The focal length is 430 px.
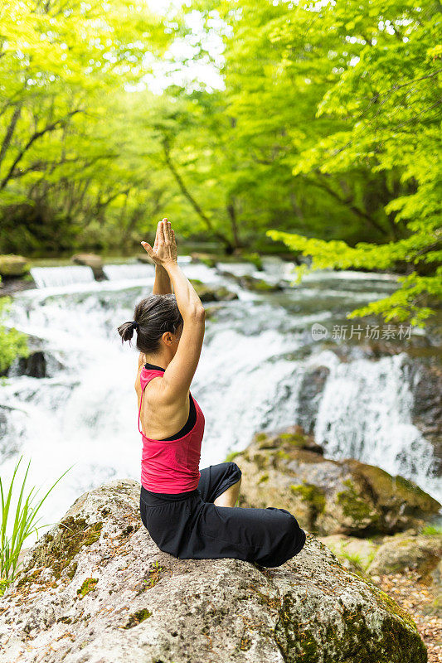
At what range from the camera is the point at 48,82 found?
925 centimetres

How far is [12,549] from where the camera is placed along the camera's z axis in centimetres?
272

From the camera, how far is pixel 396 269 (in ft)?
46.7

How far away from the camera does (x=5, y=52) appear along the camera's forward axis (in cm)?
702

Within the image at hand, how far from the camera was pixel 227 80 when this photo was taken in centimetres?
1232

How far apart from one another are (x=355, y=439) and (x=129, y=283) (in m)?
9.50

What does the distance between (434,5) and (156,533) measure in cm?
575

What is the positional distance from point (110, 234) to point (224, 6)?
1706 cm

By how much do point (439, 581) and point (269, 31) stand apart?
23.3 feet

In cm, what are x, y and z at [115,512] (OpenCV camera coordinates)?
(-64, 110, 259)

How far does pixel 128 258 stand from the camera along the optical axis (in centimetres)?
1806

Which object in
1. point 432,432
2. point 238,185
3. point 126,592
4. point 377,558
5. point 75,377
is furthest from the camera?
point 238,185

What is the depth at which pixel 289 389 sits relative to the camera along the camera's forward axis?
7.76 metres

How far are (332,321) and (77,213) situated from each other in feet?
51.6

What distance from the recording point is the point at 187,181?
1777cm

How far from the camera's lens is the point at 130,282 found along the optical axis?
14305 millimetres

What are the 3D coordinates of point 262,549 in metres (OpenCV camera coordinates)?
(0.20, 1.04, 2.03)

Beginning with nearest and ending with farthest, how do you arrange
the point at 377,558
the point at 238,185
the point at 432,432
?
the point at 377,558, the point at 432,432, the point at 238,185

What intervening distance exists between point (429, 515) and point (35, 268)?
1225cm

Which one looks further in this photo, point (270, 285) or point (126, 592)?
point (270, 285)

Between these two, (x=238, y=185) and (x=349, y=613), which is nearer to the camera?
(x=349, y=613)

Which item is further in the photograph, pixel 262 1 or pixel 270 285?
pixel 270 285

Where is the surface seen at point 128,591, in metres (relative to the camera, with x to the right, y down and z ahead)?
(-0.42, 1.18, 1.93)
